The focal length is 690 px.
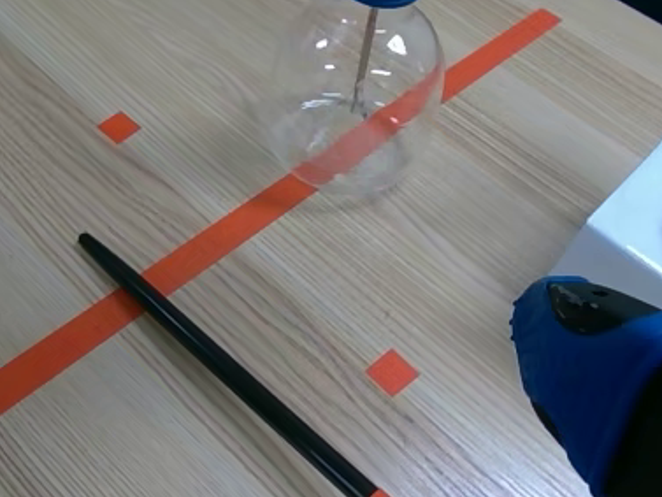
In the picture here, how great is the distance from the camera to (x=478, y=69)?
1.580ft

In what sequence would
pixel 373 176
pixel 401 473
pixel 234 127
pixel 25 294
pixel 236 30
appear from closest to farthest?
pixel 401 473, pixel 25 294, pixel 373 176, pixel 234 127, pixel 236 30

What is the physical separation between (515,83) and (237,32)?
19.2 centimetres

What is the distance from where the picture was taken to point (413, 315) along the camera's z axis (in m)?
0.355

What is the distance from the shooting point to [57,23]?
451 mm

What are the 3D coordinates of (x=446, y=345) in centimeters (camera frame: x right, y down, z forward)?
(5.8, 4.9, 34.7)

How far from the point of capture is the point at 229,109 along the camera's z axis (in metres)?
0.425

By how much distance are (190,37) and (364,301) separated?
0.745ft

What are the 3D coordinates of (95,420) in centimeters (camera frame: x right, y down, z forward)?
(-10.4, 7.6, 29.7)

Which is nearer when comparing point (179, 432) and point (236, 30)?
point (179, 432)

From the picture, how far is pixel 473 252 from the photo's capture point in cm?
38.6

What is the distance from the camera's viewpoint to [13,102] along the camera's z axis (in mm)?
404

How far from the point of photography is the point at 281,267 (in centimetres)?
36.1

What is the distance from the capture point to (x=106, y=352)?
1.041 feet

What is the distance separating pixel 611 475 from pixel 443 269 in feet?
0.924

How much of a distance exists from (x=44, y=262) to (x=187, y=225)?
7.5 cm

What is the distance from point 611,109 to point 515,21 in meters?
0.101

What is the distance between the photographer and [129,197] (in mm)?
374

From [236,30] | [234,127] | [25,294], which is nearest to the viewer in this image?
[25,294]

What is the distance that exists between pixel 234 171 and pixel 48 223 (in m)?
0.106

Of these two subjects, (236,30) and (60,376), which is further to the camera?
(236,30)

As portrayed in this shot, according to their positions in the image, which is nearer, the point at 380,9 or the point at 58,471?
the point at 58,471

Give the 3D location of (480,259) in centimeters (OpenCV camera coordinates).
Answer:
(8.2, 0.6, 38.3)
